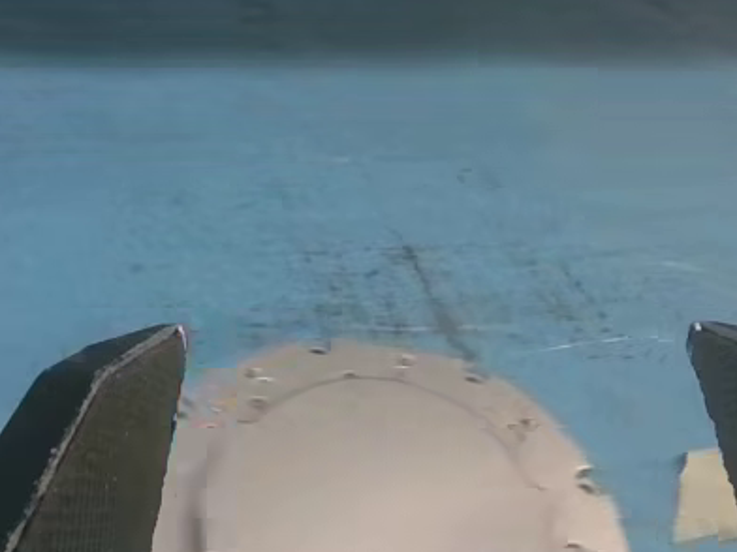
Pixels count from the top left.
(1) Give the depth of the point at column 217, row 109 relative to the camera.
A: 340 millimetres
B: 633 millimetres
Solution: A
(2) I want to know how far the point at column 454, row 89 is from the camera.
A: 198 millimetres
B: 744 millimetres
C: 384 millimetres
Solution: C
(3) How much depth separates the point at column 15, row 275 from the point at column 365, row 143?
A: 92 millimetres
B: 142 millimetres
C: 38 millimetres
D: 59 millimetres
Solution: A
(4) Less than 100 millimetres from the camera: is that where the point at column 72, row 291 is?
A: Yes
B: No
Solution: B
